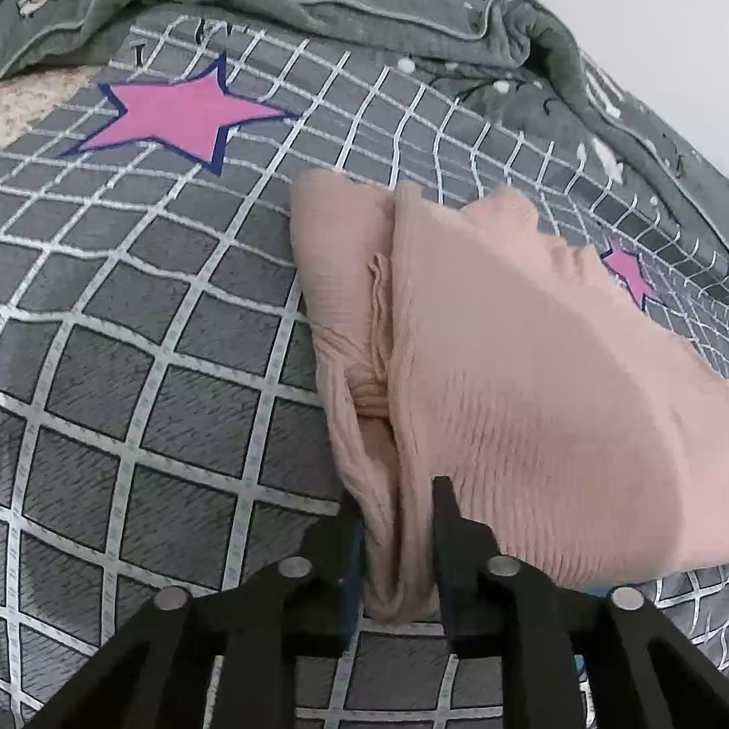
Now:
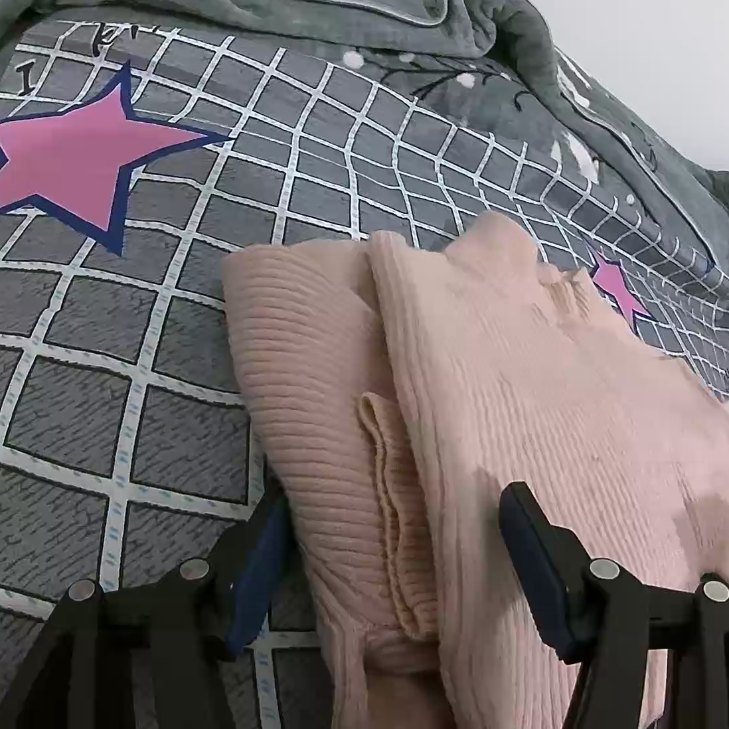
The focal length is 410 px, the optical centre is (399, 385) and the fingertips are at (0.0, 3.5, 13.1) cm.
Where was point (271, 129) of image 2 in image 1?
[335, 114]
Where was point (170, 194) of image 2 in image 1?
[256, 147]
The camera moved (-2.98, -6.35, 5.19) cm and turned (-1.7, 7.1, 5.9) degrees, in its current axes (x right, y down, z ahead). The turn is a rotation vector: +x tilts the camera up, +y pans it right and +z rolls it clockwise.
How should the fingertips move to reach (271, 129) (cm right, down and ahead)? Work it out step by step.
In image 1: (335, 114)
Lens distortion: too large to triangulate
Estimated depth: about 24.3 cm
Right of the camera: about -9.3 cm
Down from the camera: about -18.5 cm
From the fingertips = (right, down, depth) - fingertips = (-9.3, -18.5, 24.3) - (0.0, 3.5, 13.1) = (-9.3, -22.0, 11.2) cm
Would closing now pinch that exact spot? no
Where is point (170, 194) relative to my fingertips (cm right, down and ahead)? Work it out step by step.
In image 1: (256, 147)
Lens distortion: too large to triangulate
Estimated depth: about 16.2 cm
Right of the camera: about -11.3 cm
Down from the camera: about -9.4 cm
From the fingertips = (right, down, depth) - fingertips = (-11.3, -9.4, 16.2) - (0.0, 3.5, 13.1) = (-11.3, -12.9, 3.1) cm
Would closing now pinch that exact spot? no
